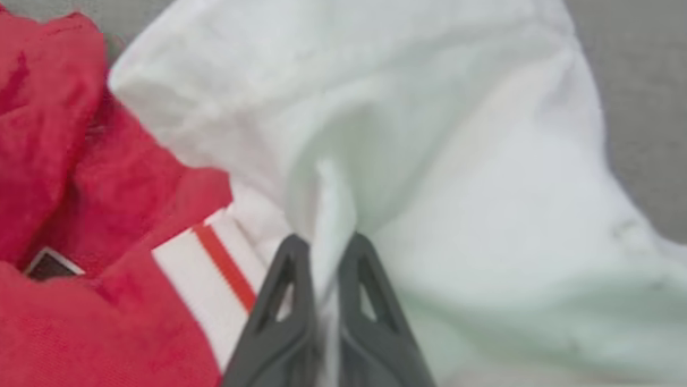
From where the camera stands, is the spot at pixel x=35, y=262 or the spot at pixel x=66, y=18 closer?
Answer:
the spot at pixel x=35, y=262
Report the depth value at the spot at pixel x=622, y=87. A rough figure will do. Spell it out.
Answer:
twenty-five centimetres
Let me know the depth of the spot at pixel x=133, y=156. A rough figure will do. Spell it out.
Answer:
twenty-four centimetres
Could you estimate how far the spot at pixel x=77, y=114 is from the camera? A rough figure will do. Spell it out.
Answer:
twenty-four centimetres
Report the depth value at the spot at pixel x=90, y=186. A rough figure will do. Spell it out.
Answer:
twenty-three centimetres
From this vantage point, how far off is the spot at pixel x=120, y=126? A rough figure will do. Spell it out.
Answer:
twenty-five centimetres
